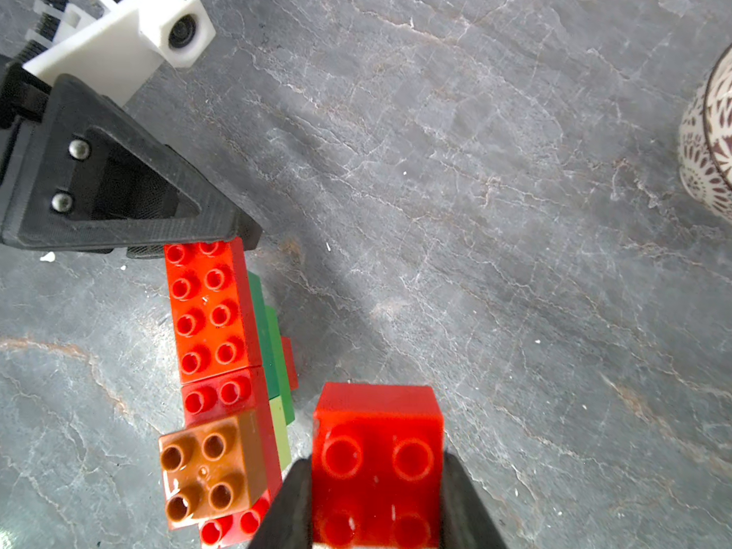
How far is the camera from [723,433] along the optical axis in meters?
0.216

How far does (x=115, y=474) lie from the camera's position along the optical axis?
23.8 cm

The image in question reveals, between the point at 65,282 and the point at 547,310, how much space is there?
1.085ft

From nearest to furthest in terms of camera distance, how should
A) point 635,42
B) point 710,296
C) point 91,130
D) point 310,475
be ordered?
point 310,475 < point 91,130 < point 710,296 < point 635,42

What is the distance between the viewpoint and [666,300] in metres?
0.227

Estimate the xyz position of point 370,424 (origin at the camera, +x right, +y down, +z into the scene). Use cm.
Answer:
(0.1, 3.3, 8.4)

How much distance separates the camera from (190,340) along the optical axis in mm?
162

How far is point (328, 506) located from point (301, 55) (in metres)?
0.273

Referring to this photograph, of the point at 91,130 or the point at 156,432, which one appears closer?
the point at 91,130

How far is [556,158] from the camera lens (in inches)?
9.54

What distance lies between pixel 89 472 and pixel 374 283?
219mm

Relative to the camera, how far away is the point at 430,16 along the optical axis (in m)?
0.261

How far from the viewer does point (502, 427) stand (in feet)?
0.738

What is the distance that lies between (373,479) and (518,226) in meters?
0.200

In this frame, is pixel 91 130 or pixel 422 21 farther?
pixel 422 21

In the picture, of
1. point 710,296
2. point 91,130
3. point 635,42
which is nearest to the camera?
point 91,130

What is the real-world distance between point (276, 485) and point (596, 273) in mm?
223

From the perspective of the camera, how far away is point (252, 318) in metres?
0.172

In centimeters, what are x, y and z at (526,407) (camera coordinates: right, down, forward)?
(10.3, 7.9, 22.5)

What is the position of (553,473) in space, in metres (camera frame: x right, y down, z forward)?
(0.117, 0.115, 0.220)

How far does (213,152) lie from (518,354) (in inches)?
9.76

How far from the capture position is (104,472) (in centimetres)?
23.9

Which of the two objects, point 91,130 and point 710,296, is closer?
point 91,130
